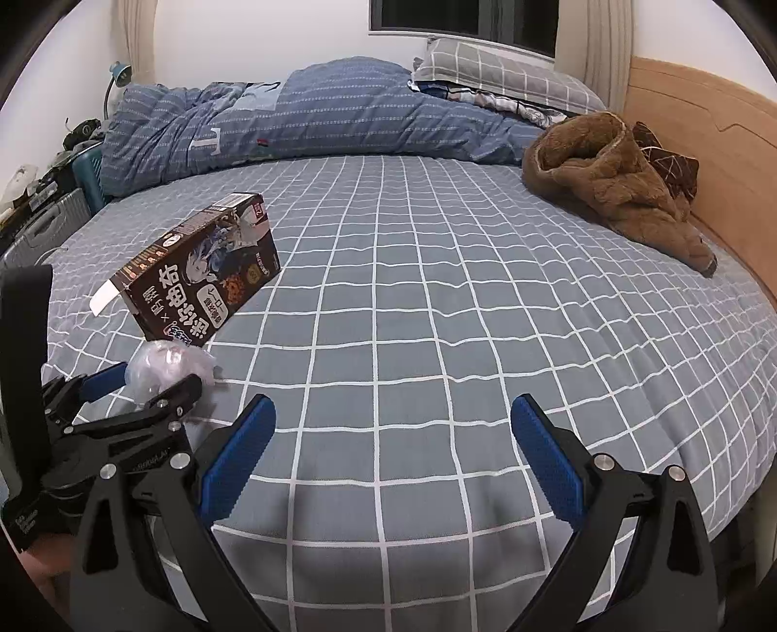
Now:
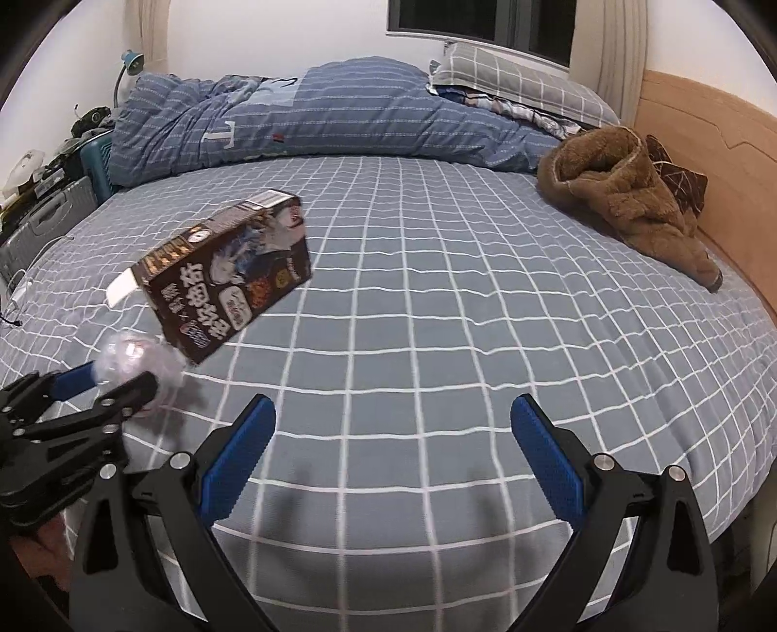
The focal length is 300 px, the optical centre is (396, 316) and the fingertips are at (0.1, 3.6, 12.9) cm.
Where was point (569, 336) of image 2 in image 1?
[546, 325]
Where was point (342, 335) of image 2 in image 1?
[308, 330]
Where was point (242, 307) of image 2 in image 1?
[218, 304]
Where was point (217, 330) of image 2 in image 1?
[197, 329]
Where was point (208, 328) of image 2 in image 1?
[189, 328]
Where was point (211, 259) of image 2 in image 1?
[186, 260]
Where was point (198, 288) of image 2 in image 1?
[176, 288]
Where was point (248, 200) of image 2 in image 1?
[218, 202]
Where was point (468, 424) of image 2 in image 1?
[428, 417]
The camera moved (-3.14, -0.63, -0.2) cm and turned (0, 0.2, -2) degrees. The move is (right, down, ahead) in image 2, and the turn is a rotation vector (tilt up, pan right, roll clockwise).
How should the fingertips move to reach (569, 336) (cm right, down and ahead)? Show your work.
Same point in image 1: (546, 325)
Lens distortion: too large to triangulate
Estimated depth ≈ 25.9 cm
Right of the camera ≈ 17.1 cm
Down from the camera ≈ 1.9 cm
From the fingertips = (right, down, depth) - fingertips = (17.1, 1.9, 25.9) - (0.1, 3.6, 12.9) = (17.0, -1.7, 13.0) cm
Is that point where the fingertips would close? no
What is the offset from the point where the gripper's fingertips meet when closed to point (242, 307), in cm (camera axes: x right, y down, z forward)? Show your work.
Same point in image 1: (218, 304)
Lens distortion: too large to triangulate
Estimated depth ≈ 23.2 cm
Right of the camera ≈ -13.2 cm
Down from the camera ≈ -0.8 cm
From the fingertips = (right, down, depth) - fingertips = (-13.2, -0.8, 23.2) - (0.1, 3.6, 12.9) = (-13.3, -4.4, 10.3) cm
Is that point where the fingertips would close? no
